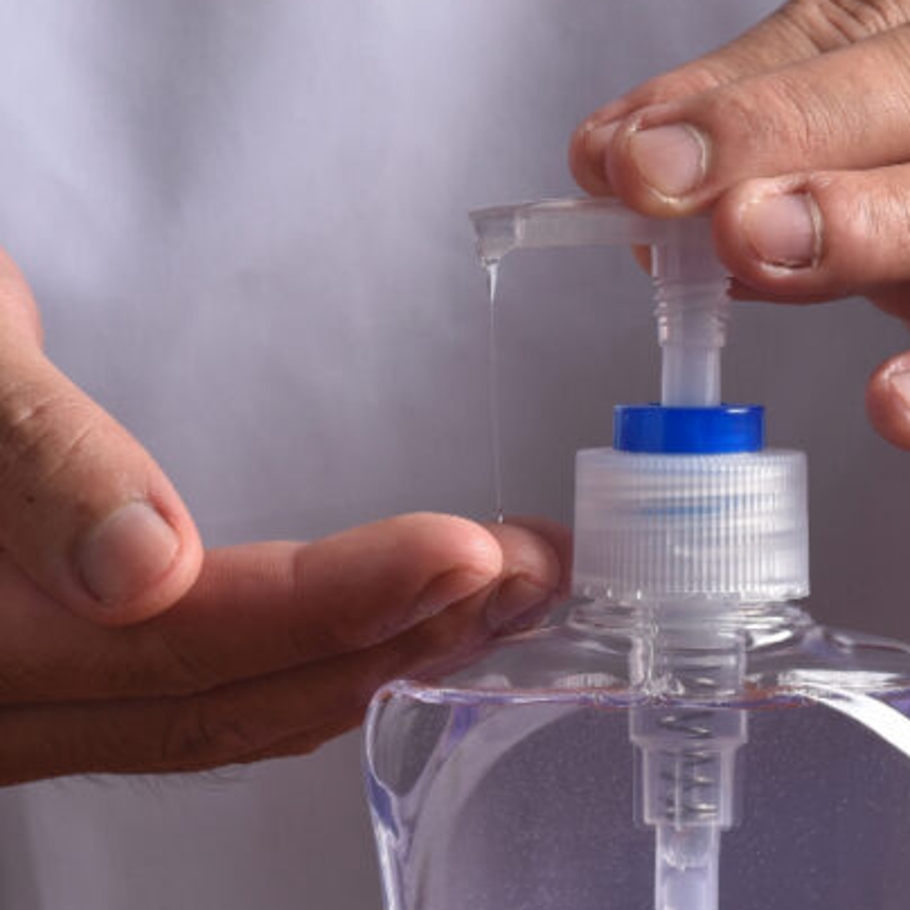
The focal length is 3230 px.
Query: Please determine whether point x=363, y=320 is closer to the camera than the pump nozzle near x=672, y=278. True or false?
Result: False
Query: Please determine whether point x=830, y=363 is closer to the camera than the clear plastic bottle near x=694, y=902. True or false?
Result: False
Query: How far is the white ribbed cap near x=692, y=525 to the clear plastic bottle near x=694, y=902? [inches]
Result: 2.4 inches
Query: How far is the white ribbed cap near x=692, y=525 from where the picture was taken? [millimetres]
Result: 442 millimetres
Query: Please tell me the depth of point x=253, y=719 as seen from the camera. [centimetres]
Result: 48.1 centimetres
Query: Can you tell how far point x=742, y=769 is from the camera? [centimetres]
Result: 47.2 centimetres
